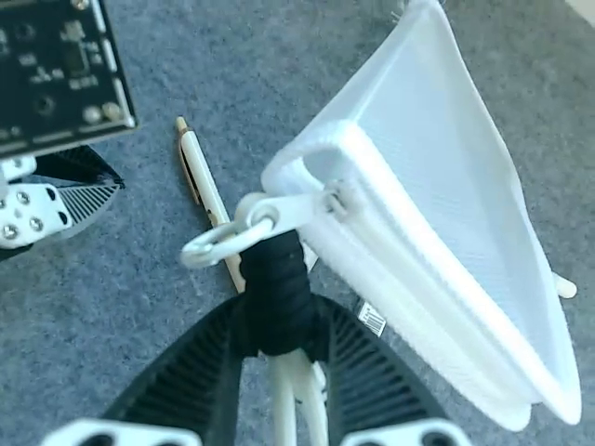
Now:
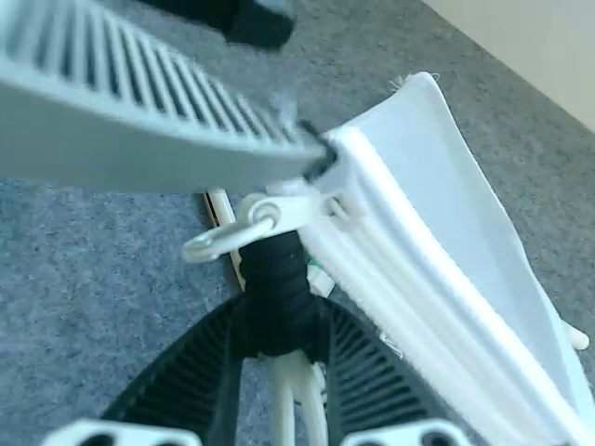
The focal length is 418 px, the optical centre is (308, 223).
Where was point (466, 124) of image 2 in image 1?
[472, 51]
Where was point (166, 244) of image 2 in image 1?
[149, 221]
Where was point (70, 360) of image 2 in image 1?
[68, 343]
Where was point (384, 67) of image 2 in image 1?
out of view
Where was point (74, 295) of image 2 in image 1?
[64, 280]
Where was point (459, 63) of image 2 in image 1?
out of view
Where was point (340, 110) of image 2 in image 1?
[330, 45]
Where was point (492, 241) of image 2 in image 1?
[487, 192]
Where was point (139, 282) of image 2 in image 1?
[125, 262]
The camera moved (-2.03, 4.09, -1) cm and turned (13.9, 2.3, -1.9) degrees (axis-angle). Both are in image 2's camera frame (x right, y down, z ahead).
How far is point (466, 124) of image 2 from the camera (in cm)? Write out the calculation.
Same point in image 1: (472, 51)
Lens distortion: small
Without the rotation = (472, 51) rotated by (-13.9, -2.3, 1.9) degrees = (447, 167)
Parallax in y = 167 - 124 = 43 px
Pixels from centre = 167 - 223 = -56 px
Depth = (focal length · move down - pixels from centre · move ahead) / parallax = (418 · 4.09 - (-56) · (-1)) / 43 = (1709.62 - 56) / 43 = 1653.62 / 43 = 38.5 cm
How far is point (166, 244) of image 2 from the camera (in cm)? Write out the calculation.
Same point in image 1: (149, 221)
Lens distortion: small
Without the rotation = (149, 221) rotated by (-13.9, -2.3, 1.9) degrees = (123, 319)
Parallax in y = 319 - 244 = 75 px
Pixels from centre = 319 - 223 = 96 px
Depth = (focal length · move down - pixels from centre · move ahead) / parallax = (418 · 4.09 - 96 · (-1)) / 75 = (1709.62 - (-96)) / 75 = 1805.62 / 75 = 24.1 cm
